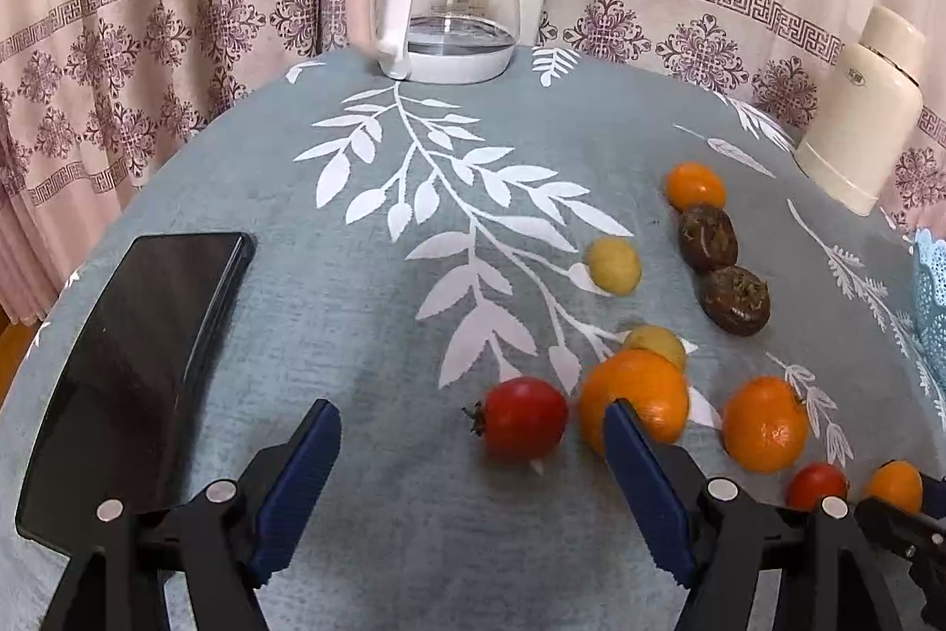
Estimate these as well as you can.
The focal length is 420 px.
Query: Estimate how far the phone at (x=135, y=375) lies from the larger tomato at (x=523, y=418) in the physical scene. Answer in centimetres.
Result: around 14.7 cm
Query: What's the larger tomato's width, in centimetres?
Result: around 3.0 cm
